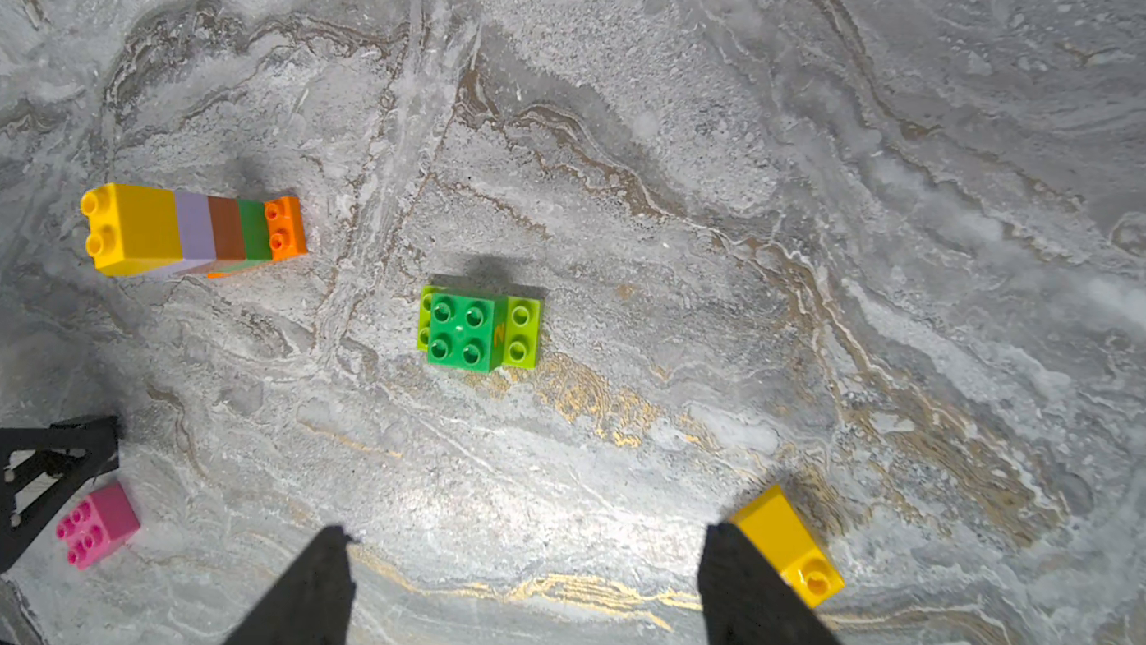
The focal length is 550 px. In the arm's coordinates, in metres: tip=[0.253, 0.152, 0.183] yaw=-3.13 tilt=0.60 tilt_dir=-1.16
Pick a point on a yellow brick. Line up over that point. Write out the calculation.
Yellow brick: at (772, 527)
Going straight down, the gripper lands at: (629, 390)
Error right in the image ≈ 0.059 m
Error up in the image ≈ -0.046 m
Image right, in the arm's axes = (cos(yaw), sin(yaw)) = (cos(-3.13), sin(-3.13)) = (-1.000, -0.012)
Image up, in the arm's axes = (-sin(yaw), cos(yaw)) = (0.012, -1.000)
Move = error right * image right + error up * image up = 0.059 * (-1.000, -0.012) + (-0.046) * (0.012, -1.000) = (-0.060, 0.045) m
Target = tip + move = (0.253, 0.152) + (-0.060, 0.045) = (0.193, 0.197) m
Distance to move = sqrt((-0.060)^2 + 0.045^2) = 0.075 m
Lined up to begin with (within 0.02 m)? 0.075 >= 0.02, so no
